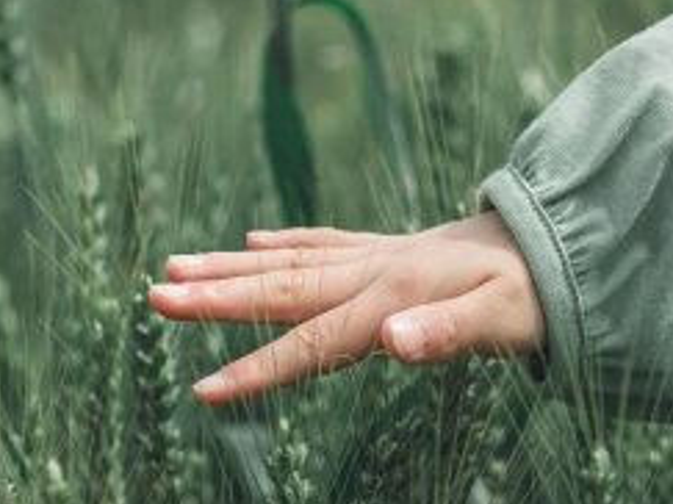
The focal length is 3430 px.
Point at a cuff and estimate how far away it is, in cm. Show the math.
Location: (544, 275)
Edges: (508, 167), (577, 383)
Size in pixels = sqrt((577 - 508)**2 + (383 - 167)**2) = 227 px
Actual size ~ 7.5 cm
Depth = focal length * actual size / size in pixels = 3430 * 7.5 / 227 = 113.3 cm
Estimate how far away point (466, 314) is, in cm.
111.3
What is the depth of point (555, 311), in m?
1.127
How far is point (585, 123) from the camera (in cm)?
114.7
